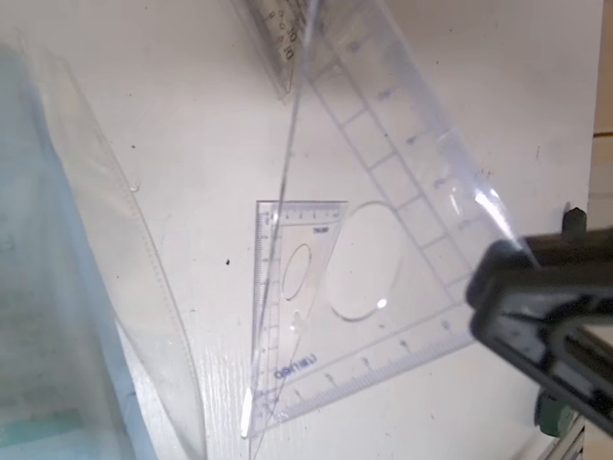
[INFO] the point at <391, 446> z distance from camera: 31 centimeters
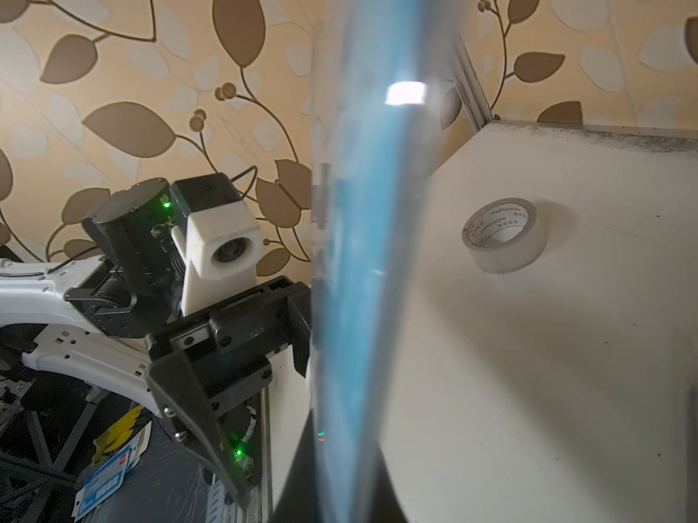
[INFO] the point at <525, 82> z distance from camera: 58 centimeters
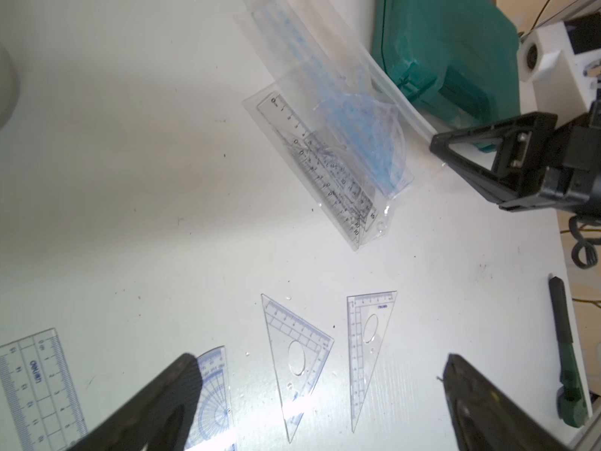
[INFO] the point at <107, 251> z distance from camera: 18 centimeters
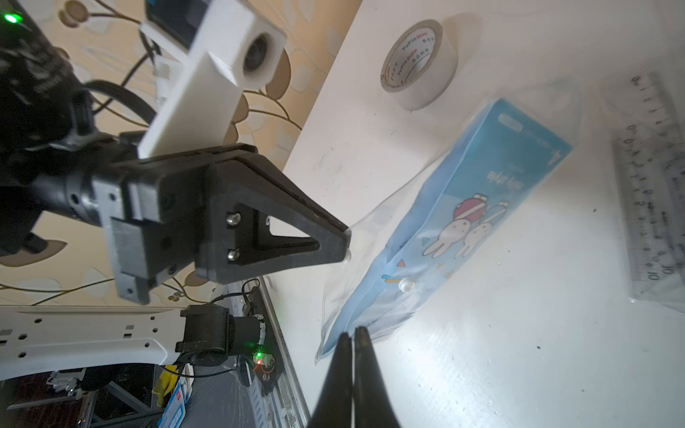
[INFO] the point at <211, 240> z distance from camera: 13 centimeters
